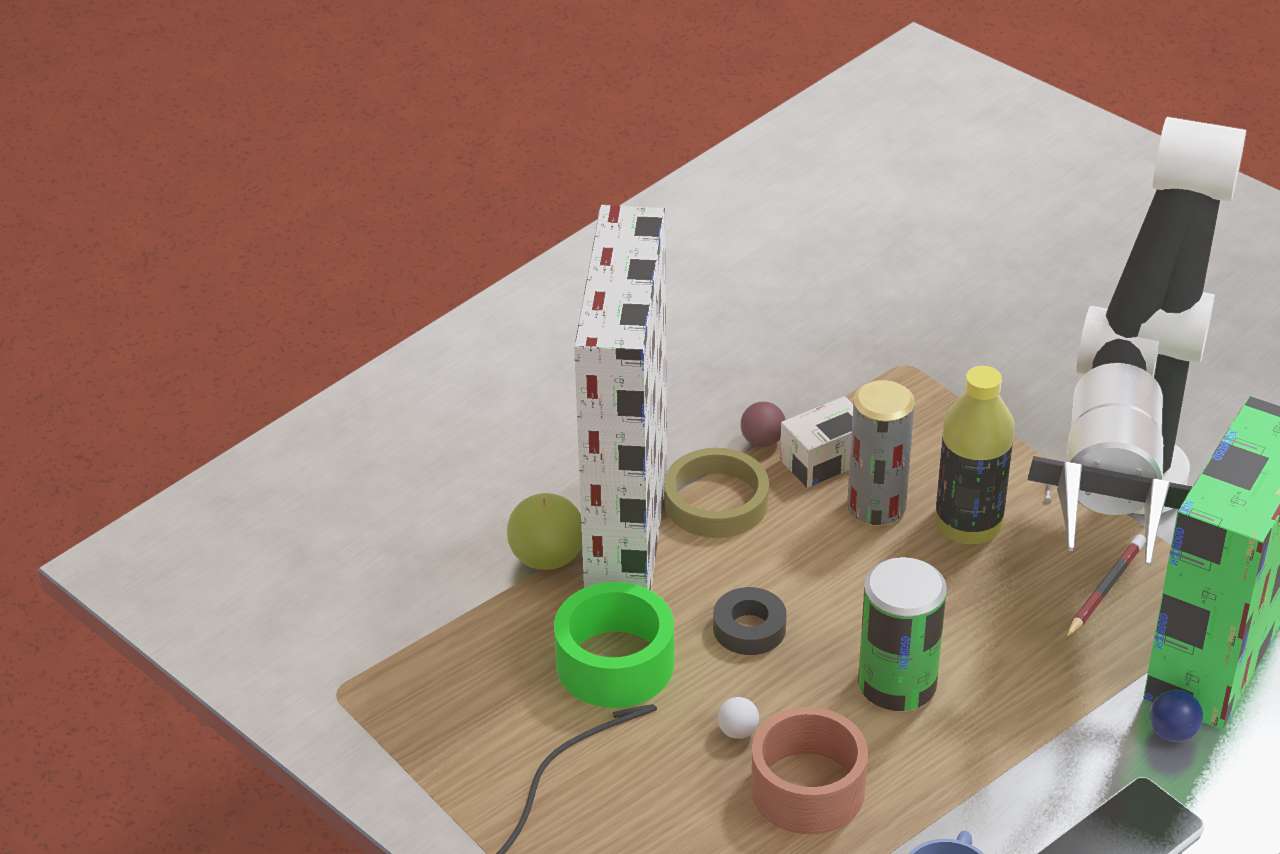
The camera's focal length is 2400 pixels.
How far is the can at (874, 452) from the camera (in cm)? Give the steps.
Real size ≈ 5.2 cm
Endpoints: (850, 451), (909, 454)
Size in pixels = √((909 - 850)² + (454 - 451)²) = 59 px
Distance = focal length · real size / size in pixels = 2400 · 5.2 / 59 = 211.5 cm
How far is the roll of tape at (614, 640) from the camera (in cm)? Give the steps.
Real size ≈ 11.0 cm
Endpoints: (614, 582), (614, 707)
Size in pixels = 707 - 582 = 125 px
Distance = focal length · real size / size in pixels = 2400 · 11.0 / 125 = 211.2 cm
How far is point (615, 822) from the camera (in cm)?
191.2
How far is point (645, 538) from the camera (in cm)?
202.0
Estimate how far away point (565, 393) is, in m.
2.31
